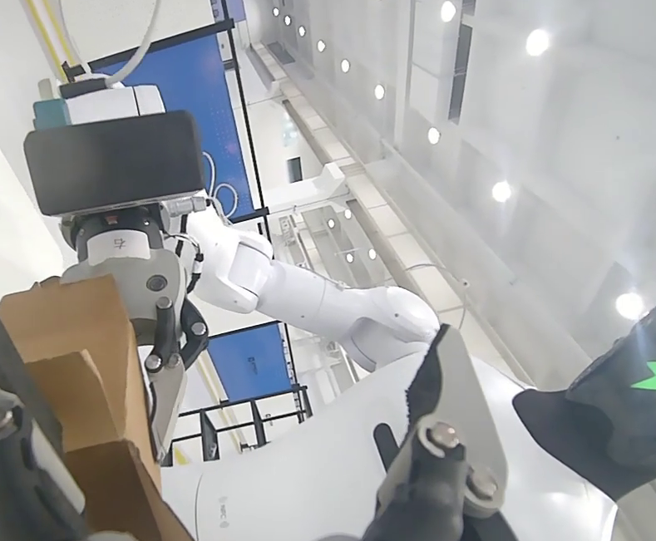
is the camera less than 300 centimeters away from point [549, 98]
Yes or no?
no
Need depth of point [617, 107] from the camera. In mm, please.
3764 millimeters
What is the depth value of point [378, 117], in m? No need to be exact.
6.46 meters
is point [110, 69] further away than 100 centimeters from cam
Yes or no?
yes
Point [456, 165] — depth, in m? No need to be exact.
5.43 meters
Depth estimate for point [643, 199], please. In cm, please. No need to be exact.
376 centimeters
